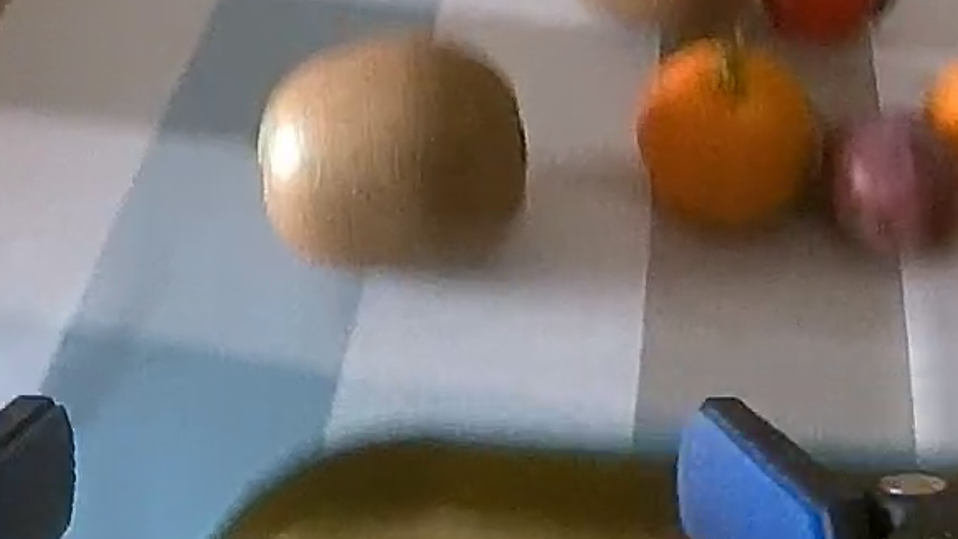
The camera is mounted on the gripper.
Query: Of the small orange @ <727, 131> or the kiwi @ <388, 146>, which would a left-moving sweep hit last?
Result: The kiwi.
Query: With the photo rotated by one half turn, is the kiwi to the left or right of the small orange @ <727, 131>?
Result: Right.
